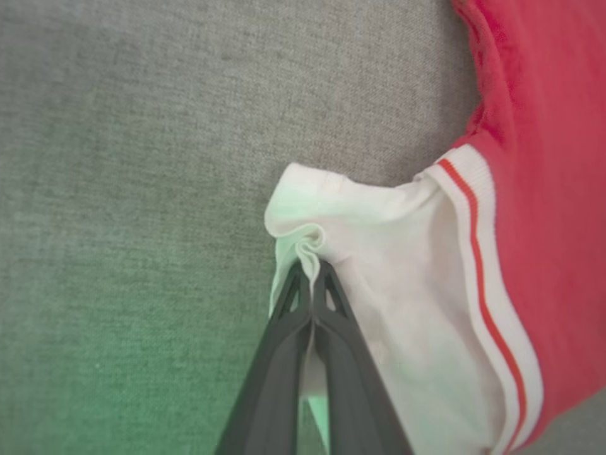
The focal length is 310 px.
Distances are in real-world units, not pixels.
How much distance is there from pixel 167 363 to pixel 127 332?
0.014m

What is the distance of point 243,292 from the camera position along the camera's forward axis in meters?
0.096

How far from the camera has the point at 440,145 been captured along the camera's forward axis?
0.114 meters

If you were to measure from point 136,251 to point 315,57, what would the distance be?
0.081 meters

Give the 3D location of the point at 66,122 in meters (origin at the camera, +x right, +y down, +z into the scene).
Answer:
(-0.062, -0.027, 0.081)

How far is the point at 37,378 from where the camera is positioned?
0.083 m

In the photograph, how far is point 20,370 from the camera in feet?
0.270

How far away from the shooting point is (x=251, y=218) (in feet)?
0.313

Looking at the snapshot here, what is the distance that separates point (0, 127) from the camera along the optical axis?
0.255ft

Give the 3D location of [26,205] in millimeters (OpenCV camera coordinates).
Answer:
(-71, -6, 80)

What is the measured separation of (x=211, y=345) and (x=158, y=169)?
0.054 meters

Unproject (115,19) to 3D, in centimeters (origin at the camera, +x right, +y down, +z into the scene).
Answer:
(-5.2, -5.7, 8.4)

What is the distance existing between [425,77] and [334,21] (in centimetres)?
3.9

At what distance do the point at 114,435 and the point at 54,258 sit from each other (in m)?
0.053

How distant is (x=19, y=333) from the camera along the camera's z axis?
0.082 meters

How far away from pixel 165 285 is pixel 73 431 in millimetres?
47

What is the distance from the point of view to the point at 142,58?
86 millimetres

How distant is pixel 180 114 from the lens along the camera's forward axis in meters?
0.089
